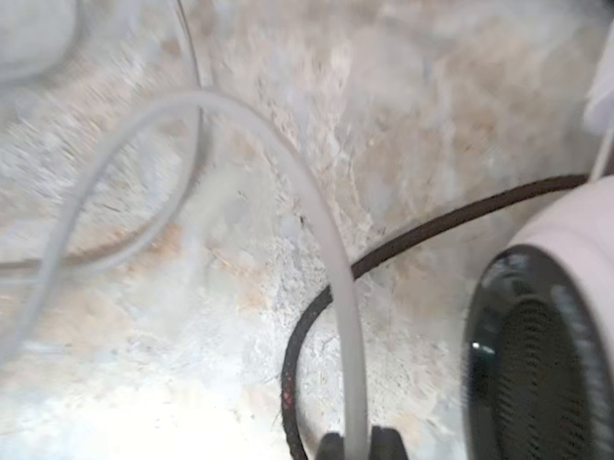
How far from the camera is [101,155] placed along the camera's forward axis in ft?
0.540

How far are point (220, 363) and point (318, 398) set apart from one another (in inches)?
1.31

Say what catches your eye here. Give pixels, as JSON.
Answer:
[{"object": "black cable", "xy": [443, 225]}, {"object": "grey cable", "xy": [352, 375]}]

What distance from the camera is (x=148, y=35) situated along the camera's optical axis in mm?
160

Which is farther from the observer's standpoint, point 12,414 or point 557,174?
point 12,414

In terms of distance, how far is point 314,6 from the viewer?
15.5 centimetres

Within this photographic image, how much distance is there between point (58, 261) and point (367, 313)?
10.0 centimetres

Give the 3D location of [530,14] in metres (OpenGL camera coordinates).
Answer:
(0.074, 0.066, -0.148)

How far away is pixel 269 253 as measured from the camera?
162 mm

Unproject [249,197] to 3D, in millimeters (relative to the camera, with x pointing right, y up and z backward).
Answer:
(-18, 10, -161)

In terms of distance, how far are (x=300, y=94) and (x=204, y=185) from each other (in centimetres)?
4.2

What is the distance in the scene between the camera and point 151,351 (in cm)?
16.8

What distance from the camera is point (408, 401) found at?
6.34 inches

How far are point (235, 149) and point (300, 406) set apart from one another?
8.0 cm

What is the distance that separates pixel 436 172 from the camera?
15.5cm

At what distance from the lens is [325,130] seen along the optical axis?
0.157 m
